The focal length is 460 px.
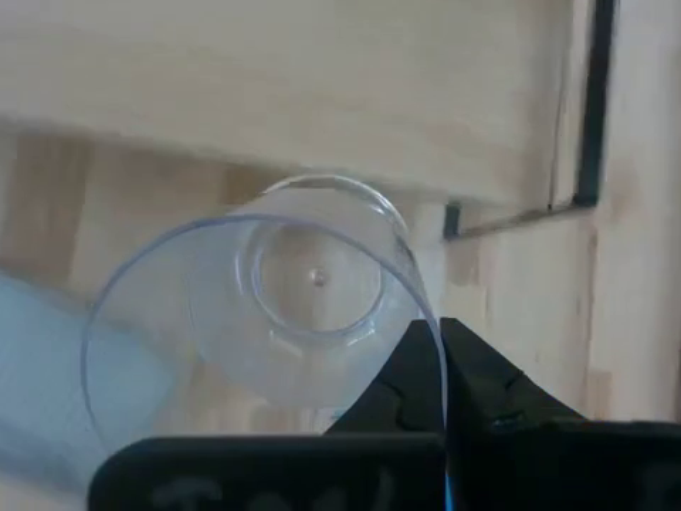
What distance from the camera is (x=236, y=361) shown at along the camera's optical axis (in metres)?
0.164

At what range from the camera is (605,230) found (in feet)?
1.210

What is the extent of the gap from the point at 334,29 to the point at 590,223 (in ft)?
0.910

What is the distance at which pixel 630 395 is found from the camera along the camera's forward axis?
1.185ft

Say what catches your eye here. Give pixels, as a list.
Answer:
- small clear cup [260, 341]

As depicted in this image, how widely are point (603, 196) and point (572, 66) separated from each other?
7.96 inches

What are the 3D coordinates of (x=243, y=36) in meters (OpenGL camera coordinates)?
(-0.042, 0.095, -0.204)

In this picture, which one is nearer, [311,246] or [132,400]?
[311,246]

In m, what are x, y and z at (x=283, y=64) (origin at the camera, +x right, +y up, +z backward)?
(-0.025, 0.084, -0.205)

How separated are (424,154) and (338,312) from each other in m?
0.091

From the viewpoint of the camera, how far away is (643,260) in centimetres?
37.0

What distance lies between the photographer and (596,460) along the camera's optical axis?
3.7 cm

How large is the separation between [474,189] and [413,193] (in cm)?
2.8

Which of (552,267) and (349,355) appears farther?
(552,267)

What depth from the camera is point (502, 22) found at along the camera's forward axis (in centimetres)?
21.5

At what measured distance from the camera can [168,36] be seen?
20.1 centimetres

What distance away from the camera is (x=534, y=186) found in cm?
21.1

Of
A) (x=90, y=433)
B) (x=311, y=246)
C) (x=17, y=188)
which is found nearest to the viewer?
(x=311, y=246)
